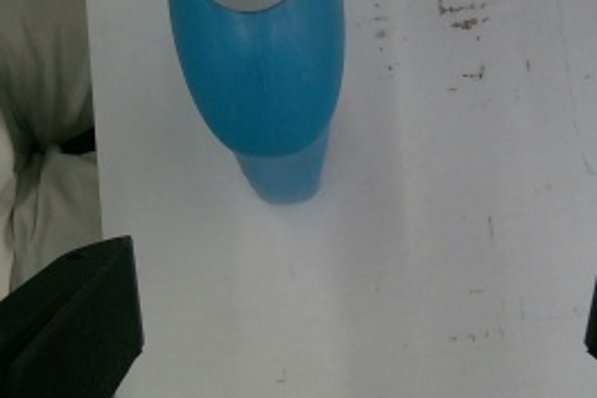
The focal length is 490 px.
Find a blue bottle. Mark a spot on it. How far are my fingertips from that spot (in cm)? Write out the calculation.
Where the fingertips would meet: at (357, 256), depth ~ 11.2 cm
Blue bottle: at (256, 28), depth ~ 13.5 cm
Ahead = object depth - fingertip depth = 13.5 - 11.2 = 2.3 cm
Right of the fingertips ~ -2.6 cm
Down from the fingertips ~ -6.1 cm
Distance = sqrt(ahead**2 + right**2 + down**2) = sqrt(2.3**2 + (-2.6)**2 + (-6.1)**2) = 7.0 cm
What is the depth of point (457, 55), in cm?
31.2
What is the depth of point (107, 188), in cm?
30.4
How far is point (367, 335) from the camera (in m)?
0.299
